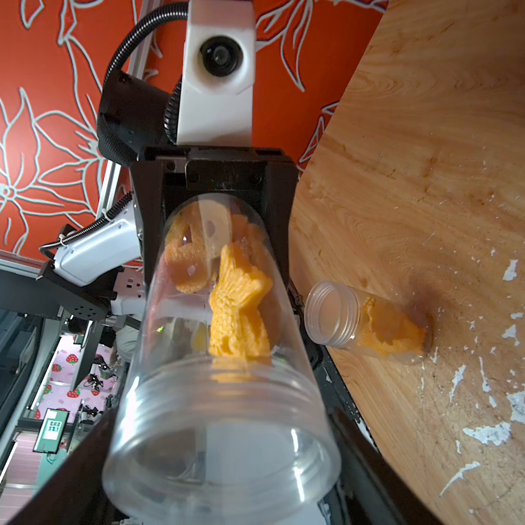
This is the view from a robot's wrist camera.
[request] Going 29 cm along the direction the fingers point: short of the emptied jar at (352,320) still? Return a boolean.
[reply] false
[request] Estimate the left/right move needed to align the gripper with the emptied jar at (352,320). In cm, please. Roughly is fine.
[reply] 12 cm to the right
